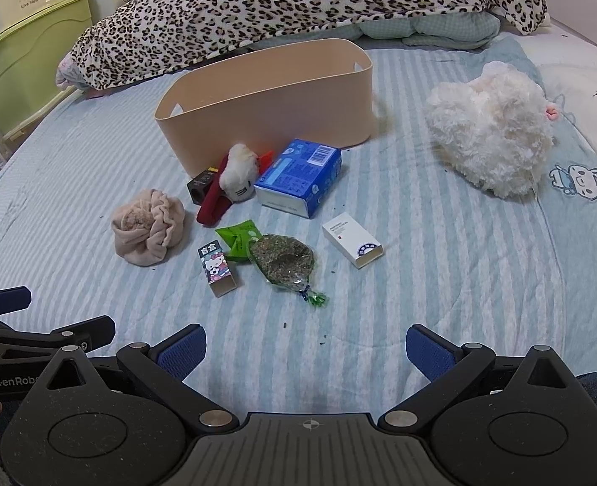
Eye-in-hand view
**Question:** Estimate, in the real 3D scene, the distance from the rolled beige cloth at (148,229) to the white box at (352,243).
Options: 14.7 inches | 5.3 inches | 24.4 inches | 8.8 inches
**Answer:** 8.8 inches

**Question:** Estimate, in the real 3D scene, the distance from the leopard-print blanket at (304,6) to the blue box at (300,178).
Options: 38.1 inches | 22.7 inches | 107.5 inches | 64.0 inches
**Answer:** 22.7 inches

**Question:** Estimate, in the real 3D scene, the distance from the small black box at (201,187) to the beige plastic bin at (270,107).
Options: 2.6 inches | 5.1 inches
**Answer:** 5.1 inches

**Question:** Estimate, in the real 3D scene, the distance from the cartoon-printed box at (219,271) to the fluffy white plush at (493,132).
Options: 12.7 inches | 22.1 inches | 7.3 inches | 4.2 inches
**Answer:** 12.7 inches

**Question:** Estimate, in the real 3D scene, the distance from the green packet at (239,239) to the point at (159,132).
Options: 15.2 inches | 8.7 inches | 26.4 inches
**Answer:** 15.2 inches

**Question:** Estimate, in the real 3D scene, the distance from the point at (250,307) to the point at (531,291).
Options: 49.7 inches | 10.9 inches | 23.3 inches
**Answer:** 10.9 inches

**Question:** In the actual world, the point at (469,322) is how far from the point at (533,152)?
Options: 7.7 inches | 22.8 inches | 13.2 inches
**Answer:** 7.7 inches

